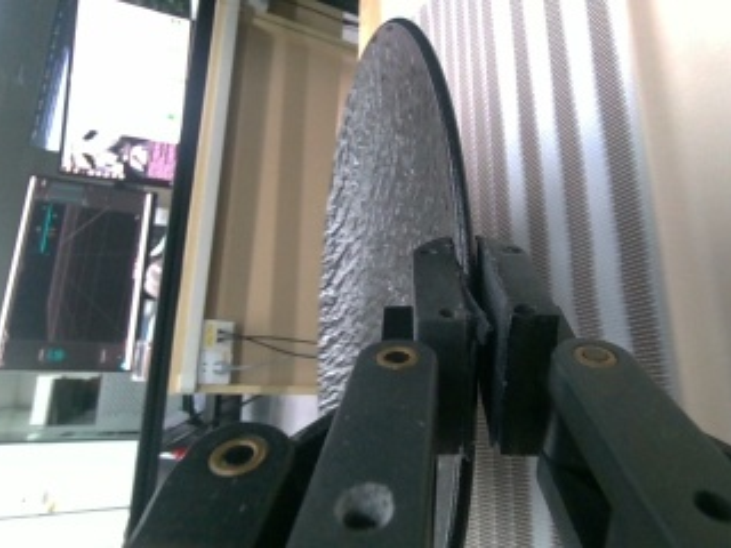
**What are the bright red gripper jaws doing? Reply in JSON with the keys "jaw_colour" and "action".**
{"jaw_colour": "black, not bright red", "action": "gripping the edge of a dark, rounded object"}

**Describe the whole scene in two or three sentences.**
A black gripper with two jaws is closed on the edge of a dark, thin object with a rounded outline and a rough, shiny face. Beside it is a surface with grey and white stripes. On the other side, lit screens and a white power outlet with cables can be seen in the background.

**What's the camera depth reading for the striped mat located at 558,147? Report lengths in feet.**
0.7

**For this photo, is the surface at 33,464 or the surface at 261,300 closer to the camera?**
surface at 261,300

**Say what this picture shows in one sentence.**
A robot-style gripper pinches a dark, textured object with a curved edge next to a striped cloth or mat, with monitors in the background.

**How far off is the surface at 177,113 from the striped mat located at 558,147? Report lengths in feet.**
5.8

